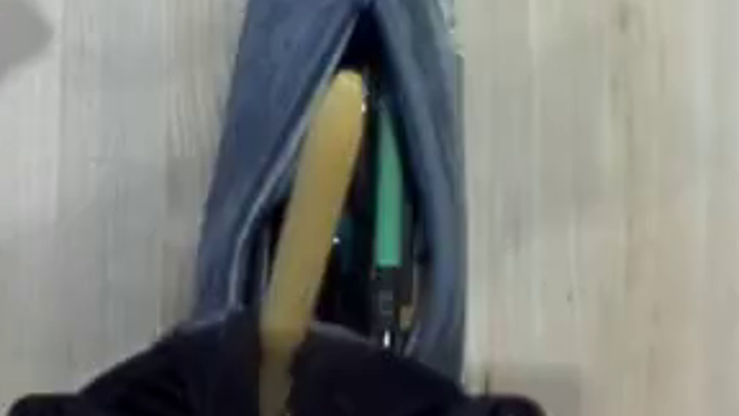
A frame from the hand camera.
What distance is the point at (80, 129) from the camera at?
Depth: 38.8 cm.
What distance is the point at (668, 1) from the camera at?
Depth: 41.9 cm.
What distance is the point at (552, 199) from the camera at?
Depth: 40.4 cm.
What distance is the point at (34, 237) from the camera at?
Depth: 38.1 cm.
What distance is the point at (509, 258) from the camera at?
Depth: 39.9 cm.
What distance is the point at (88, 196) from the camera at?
Depth: 38.5 cm.
